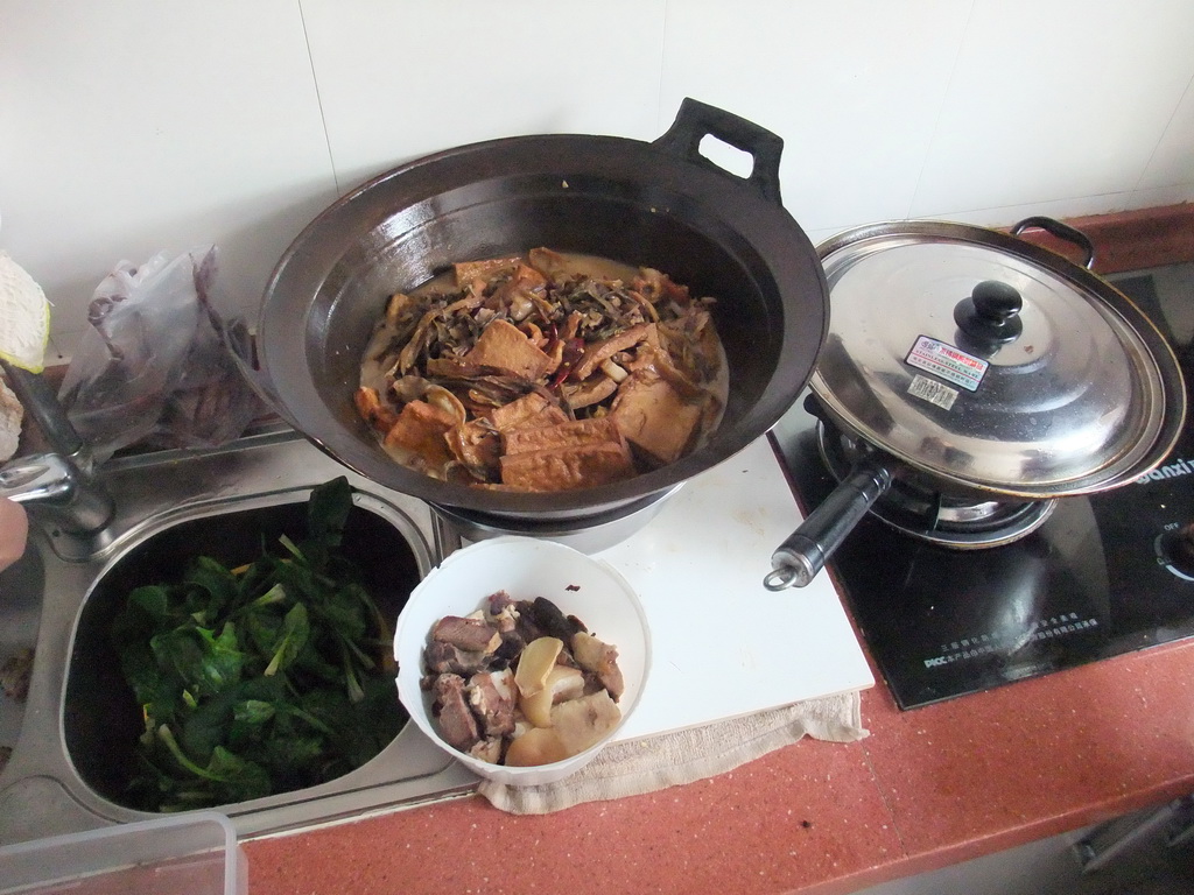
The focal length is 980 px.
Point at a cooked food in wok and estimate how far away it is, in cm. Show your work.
Location: (542, 374)
Edge pixels: (359, 385), (725, 363)
Size in the image = √((725 - 359)² + (385 - 363)²) = 367 px
Actual size ≈ 29.2 cm
Distance from the camera = focal length × actual size / size in the image = 980 × 29.2 / 367 = 78.0 cm
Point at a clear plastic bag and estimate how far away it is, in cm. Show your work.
Location: (156, 360)
Edge pixels: (145, 444), (178, 255)
Size in the image = √((178 - 145)² + (444 - 255)²) = 192 px
Actual size ≈ 15.3 cm
Distance from the camera = focal length × actual size / size in the image = 980 × 15.3 / 192 = 78.1 cm
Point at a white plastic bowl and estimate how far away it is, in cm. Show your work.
Location: (524, 583)
Edge pixels: (394, 640), (645, 615)
Size in the image = √((645 - 394)² + (640 - 615)²) = 252 px
Actual size ≈ 17.8 cm
Distance from the camera = focal length × actual size / size in the image = 980 × 17.8 / 252 = 69.2 cm
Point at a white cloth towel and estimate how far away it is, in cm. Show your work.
Location: (686, 755)
Edge pixels: (496, 805), (861, 709)
Size in the image = √((861 - 496)² + (805 - 709)²) = 377 px
Actual size ≈ 26.8 cm
Distance from the camera = focal length × actual size / size in the image = 980 × 26.8 / 377 = 69.7 cm
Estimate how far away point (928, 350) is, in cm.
76.2
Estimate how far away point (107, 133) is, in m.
0.732
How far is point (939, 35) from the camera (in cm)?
83.9
